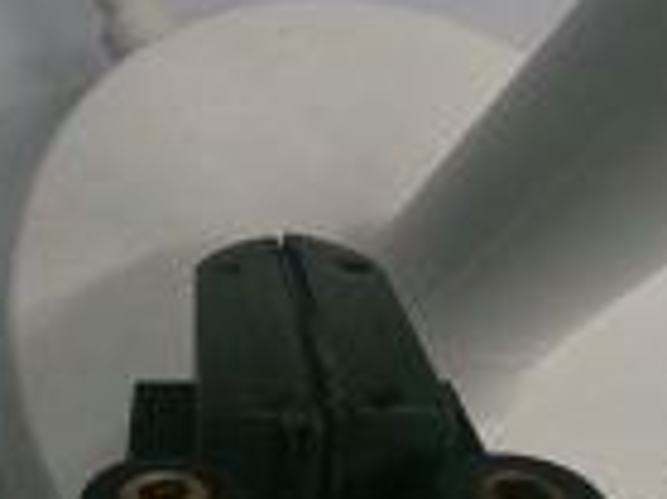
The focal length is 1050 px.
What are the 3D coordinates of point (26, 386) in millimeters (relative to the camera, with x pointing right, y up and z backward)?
(-33, -15, -108)

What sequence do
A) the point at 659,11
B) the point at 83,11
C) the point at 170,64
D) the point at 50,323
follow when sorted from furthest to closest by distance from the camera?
the point at 83,11 → the point at 170,64 → the point at 50,323 → the point at 659,11

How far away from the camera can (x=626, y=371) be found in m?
0.14

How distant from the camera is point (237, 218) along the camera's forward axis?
0.416 ft

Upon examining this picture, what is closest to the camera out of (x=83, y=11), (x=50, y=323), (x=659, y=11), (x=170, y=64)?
(x=659, y=11)

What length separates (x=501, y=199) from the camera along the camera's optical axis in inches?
3.24

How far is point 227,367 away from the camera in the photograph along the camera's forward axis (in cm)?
8.1

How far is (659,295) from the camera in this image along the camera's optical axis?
14.4 cm

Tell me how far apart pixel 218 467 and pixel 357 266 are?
0.03 meters

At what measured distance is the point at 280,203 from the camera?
13.0 centimetres

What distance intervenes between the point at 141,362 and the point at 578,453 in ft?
0.17

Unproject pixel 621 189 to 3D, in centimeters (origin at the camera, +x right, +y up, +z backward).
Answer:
(2.2, 0.5, -8.7)

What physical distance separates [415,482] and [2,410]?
0.06m

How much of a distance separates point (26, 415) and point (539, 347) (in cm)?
5.2

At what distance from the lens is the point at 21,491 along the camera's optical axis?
4.56 inches

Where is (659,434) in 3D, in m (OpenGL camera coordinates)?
(0.039, -0.023, -0.134)

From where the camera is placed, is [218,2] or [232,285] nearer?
[232,285]

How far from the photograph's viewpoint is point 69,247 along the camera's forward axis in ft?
0.38

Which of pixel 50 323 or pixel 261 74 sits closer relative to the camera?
pixel 50 323

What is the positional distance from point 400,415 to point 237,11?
0.08m

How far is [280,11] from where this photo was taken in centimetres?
14.4

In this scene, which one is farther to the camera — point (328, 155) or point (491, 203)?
point (328, 155)
